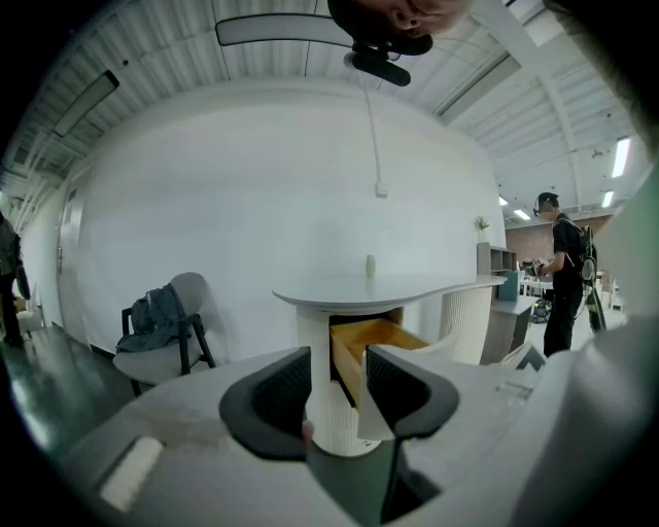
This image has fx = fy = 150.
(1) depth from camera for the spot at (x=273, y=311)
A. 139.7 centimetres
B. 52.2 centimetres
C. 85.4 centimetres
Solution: C.
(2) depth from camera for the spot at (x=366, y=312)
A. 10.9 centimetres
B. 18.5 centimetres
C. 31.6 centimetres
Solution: C.
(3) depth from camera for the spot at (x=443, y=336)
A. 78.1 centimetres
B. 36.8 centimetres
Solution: A.
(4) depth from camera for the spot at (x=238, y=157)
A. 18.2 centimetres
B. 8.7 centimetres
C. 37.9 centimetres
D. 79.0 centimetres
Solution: D.
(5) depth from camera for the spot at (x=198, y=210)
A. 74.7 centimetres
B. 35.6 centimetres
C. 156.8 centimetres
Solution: A.
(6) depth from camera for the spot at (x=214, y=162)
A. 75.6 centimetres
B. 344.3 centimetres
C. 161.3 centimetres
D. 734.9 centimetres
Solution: A.
